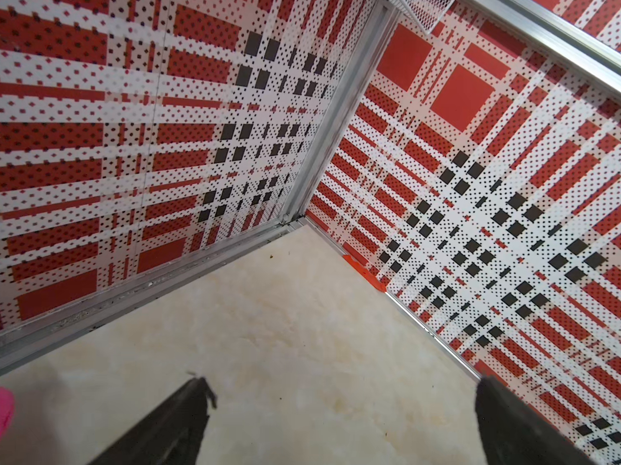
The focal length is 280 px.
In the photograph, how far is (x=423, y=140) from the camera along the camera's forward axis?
48.0 cm

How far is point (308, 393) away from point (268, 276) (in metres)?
0.18

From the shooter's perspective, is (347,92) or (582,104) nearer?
(582,104)

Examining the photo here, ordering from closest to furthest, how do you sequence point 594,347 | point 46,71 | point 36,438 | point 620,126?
point 46,71 < point 36,438 < point 620,126 < point 594,347

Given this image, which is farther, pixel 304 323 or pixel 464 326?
pixel 464 326

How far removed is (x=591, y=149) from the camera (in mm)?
355

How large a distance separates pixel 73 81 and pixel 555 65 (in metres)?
0.54

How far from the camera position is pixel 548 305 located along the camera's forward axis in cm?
44.7

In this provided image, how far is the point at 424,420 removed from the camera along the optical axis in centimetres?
39.2

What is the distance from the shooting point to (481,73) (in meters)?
0.40

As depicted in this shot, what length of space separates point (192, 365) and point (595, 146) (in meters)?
0.58

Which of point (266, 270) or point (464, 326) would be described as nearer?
point (266, 270)

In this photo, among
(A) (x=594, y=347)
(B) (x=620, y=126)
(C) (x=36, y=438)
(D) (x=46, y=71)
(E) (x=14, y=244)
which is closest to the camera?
(D) (x=46, y=71)

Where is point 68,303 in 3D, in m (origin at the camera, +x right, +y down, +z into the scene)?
(-0.283, 0.079, 0.370)

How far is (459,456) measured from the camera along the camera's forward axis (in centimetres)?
37.4

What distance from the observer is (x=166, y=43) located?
0.26 m

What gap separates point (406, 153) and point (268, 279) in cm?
32.1

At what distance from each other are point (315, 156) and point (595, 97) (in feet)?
1.43

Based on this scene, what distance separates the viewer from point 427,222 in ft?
1.72

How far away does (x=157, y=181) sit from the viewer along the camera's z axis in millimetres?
351

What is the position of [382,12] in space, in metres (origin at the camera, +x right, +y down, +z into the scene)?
(0.113, -0.319, 0.427)

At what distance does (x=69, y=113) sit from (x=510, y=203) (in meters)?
0.55

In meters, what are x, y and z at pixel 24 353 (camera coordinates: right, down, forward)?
(-0.260, 0.104, 0.292)
